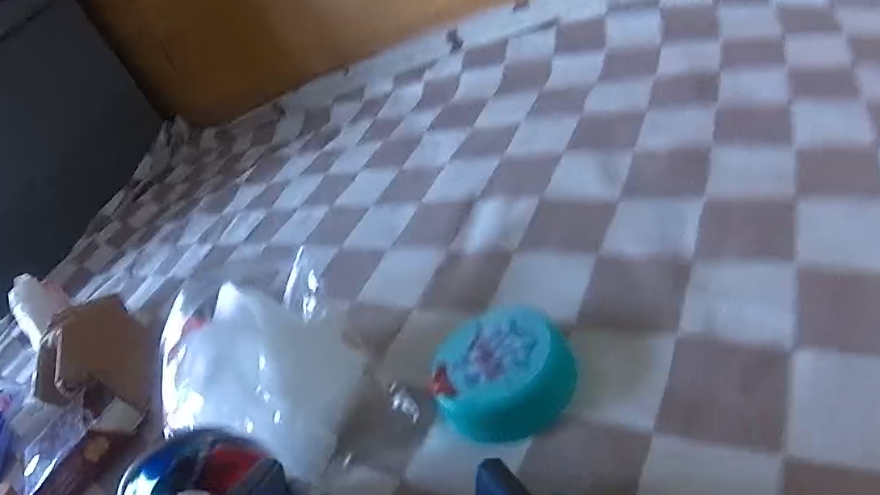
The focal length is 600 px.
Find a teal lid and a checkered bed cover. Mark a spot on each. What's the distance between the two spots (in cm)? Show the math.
Teal lid: at (507, 369), depth ≈ 18.9 cm
Checkered bed cover: at (749, 176), depth ≈ 21.0 cm
Gap across the image ≈ 13.4 cm
Depth gap = 21.0 - 18.9 = 2.1 cm
Distance = √(gap across the image² + depth gap²) = √(13.4² + 2.1²) = 13.6 cm
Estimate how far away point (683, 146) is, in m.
0.247
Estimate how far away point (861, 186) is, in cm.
17.2
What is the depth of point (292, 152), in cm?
52.8
